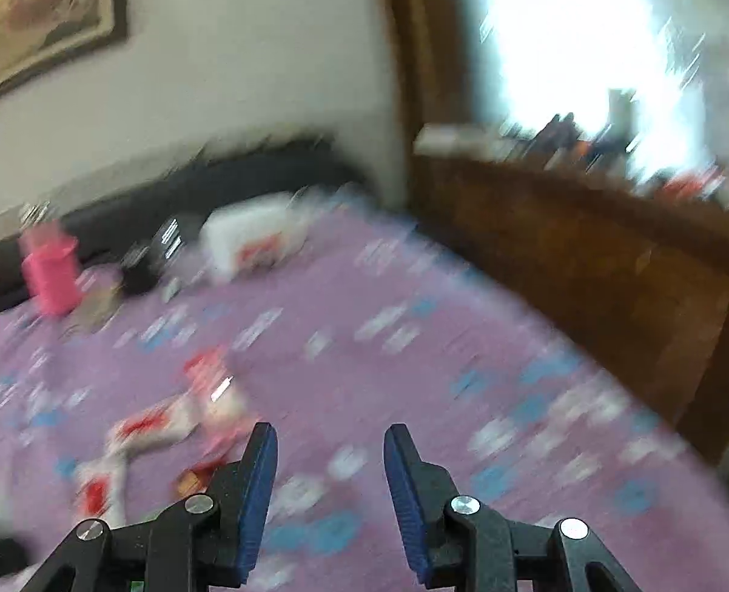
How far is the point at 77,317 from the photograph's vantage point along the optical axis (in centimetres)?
40.7

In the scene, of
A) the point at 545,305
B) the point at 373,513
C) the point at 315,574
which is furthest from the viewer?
the point at 545,305

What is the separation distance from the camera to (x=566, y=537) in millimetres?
60

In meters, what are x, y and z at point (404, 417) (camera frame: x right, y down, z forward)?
(0.027, 0.080, 0.236)

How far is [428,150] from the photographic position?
1314 millimetres

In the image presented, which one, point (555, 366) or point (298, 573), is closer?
point (298, 573)

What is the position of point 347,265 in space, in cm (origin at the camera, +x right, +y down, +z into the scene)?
(-2.1, -3.9, 46.5)

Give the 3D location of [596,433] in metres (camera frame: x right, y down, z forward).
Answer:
(0.153, 0.083, 0.195)

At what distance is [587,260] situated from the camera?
0.740m

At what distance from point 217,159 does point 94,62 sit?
0.799 m

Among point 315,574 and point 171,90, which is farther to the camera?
point 171,90

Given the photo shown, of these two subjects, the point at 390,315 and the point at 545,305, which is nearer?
the point at 390,315

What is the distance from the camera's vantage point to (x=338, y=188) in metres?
1.474

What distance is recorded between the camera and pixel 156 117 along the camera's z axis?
1.306 m

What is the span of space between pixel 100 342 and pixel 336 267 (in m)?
0.305

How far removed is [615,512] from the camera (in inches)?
5.75

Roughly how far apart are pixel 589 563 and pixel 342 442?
0.598ft

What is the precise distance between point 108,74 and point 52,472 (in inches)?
67.21

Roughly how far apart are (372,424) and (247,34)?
5.735 ft

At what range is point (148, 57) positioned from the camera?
1.181 m

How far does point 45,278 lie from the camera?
0.401m

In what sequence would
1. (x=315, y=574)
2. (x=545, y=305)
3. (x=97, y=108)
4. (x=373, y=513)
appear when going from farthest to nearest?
(x=97, y=108)
(x=545, y=305)
(x=373, y=513)
(x=315, y=574)

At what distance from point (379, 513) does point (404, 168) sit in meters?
1.532
